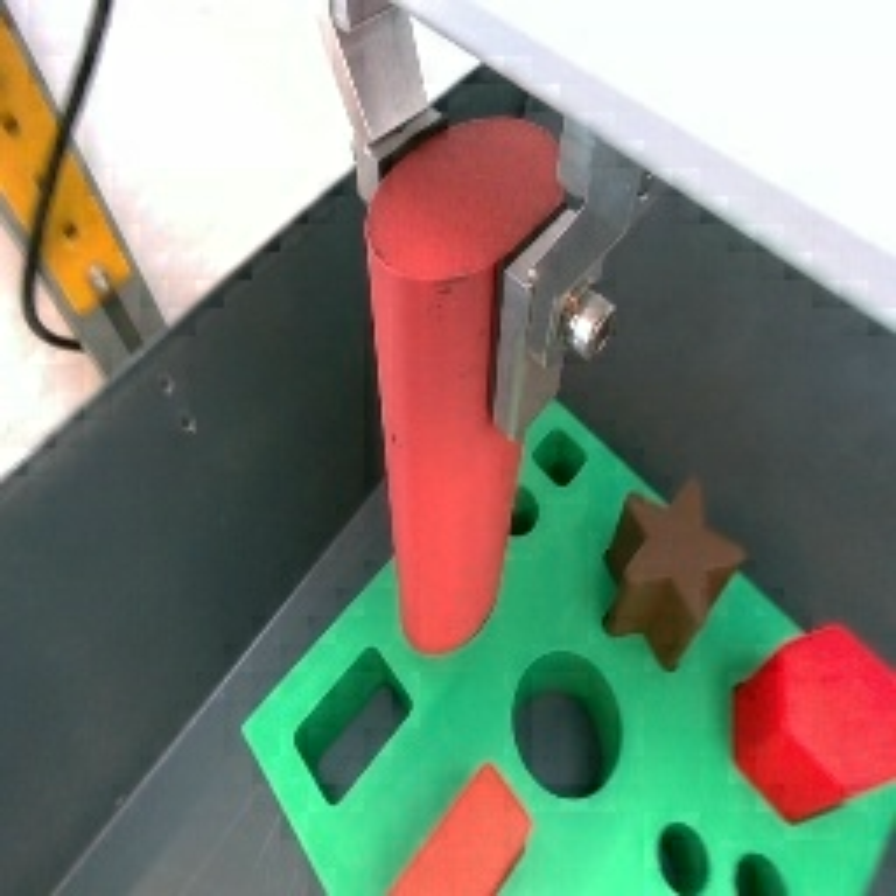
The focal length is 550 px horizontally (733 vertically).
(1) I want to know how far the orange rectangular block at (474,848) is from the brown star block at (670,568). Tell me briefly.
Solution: Around 121 mm.
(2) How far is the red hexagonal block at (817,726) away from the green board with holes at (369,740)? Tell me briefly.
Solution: That's roughly 216 mm.
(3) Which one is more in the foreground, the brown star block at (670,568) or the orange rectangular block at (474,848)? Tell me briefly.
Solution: The orange rectangular block is closest.
